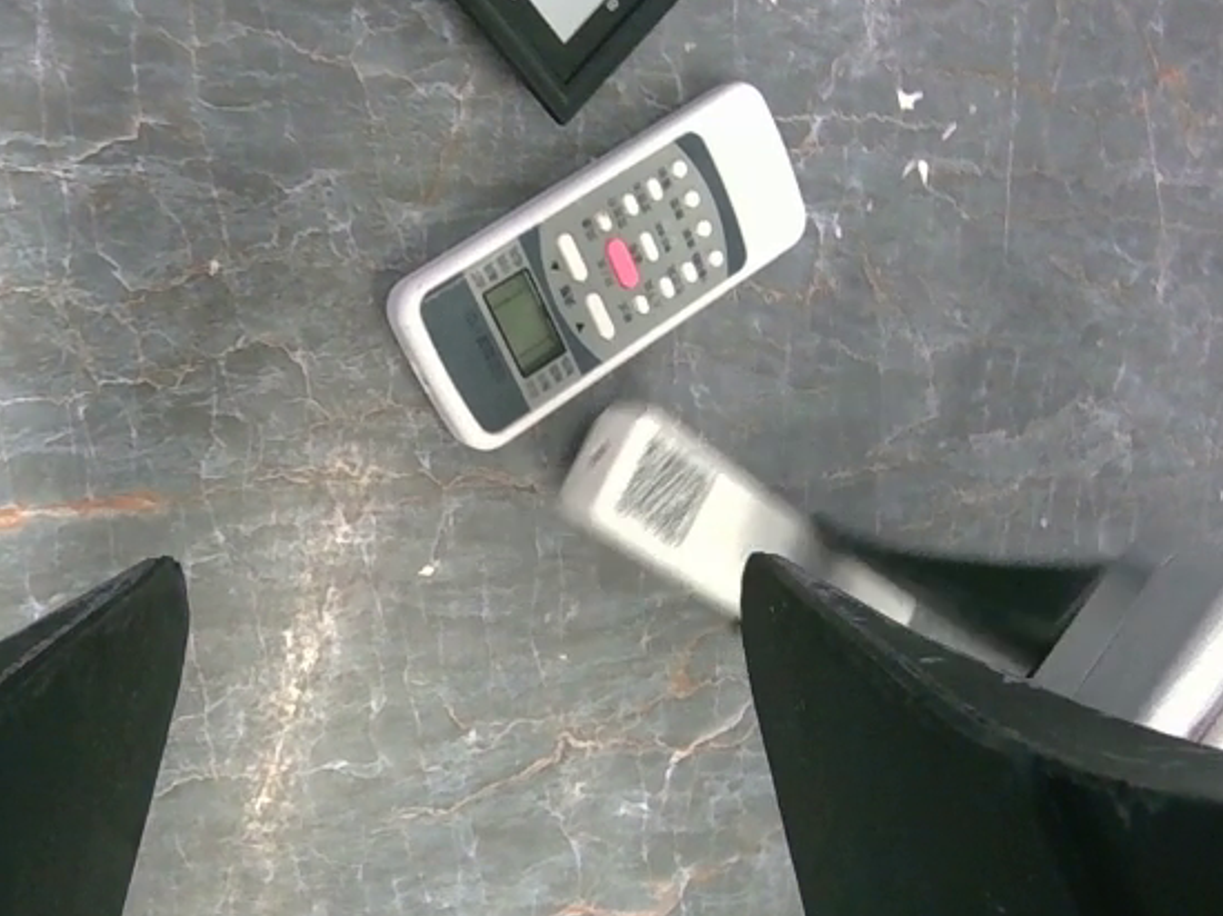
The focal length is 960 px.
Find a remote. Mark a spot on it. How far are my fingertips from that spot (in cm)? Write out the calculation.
Where the fingertips would meet: at (460, 579), depth: about 14.9 cm
Remote: at (525, 312), depth: about 26.8 cm
Ahead = object depth - fingertip depth = 26.8 - 14.9 = 11.9 cm
Right of the fingertips: about 1.7 cm
Down from the fingertips: about -5.9 cm
Straight-line distance = sqrt(ahead^2 + right^2 + down^2) = sqrt(11.9^2 + 1.7^2 + (-5.9)^2) = 13.4 cm
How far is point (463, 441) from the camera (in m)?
0.27
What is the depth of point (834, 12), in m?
0.31
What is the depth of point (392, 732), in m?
0.29
